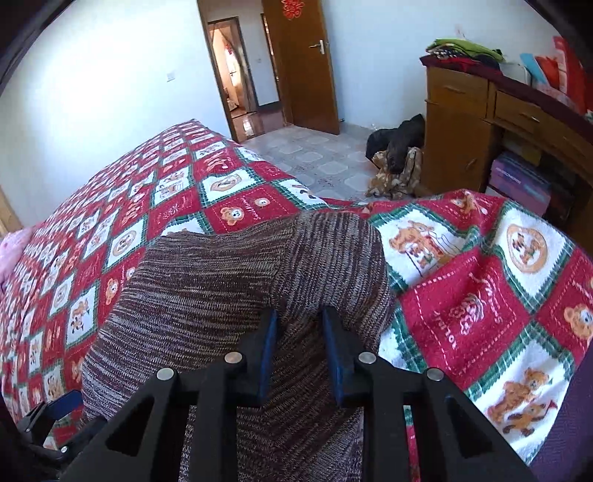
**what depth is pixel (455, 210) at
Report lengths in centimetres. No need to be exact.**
17cm

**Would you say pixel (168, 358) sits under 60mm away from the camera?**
no

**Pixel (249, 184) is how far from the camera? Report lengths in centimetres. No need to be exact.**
31cm

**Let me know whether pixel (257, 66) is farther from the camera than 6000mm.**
no

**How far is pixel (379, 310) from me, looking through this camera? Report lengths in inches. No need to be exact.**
4in

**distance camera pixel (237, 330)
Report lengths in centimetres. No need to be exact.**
11cm

